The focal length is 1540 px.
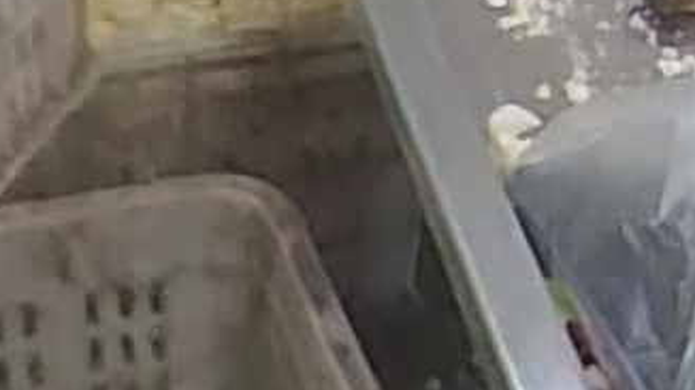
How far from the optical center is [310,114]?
3.219 ft

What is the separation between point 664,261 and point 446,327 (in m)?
0.566

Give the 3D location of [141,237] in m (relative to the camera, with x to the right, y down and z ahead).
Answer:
(-0.111, 0.023, 0.843)

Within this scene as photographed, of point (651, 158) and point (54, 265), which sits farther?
point (54, 265)

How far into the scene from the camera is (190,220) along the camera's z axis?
83.3cm

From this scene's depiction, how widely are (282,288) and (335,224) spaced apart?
280 millimetres

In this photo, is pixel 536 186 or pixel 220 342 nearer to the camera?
pixel 536 186

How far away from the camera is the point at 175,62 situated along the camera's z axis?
0.943m

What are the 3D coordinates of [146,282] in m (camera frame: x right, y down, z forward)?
(-0.108, 0.047, 0.844)

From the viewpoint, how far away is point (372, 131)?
100.7 centimetres

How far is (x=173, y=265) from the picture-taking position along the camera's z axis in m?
0.851

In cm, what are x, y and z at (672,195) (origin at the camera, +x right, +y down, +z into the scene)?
(10.6, 0.0, 50.1)

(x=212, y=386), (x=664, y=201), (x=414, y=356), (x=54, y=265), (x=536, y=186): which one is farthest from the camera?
(x=414, y=356)

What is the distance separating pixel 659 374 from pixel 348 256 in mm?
589

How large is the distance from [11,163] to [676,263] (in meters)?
0.431

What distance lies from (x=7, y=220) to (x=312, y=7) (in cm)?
24.7

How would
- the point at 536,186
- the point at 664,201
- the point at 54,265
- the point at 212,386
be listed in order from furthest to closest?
the point at 212,386
the point at 54,265
the point at 536,186
the point at 664,201

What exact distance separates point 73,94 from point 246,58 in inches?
4.76

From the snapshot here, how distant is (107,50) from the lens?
94.0 centimetres

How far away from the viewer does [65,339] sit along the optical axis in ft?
2.758

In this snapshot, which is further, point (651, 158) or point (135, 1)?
point (135, 1)

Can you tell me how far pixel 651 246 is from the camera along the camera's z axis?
51.5 cm

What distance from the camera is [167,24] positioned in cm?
96.2
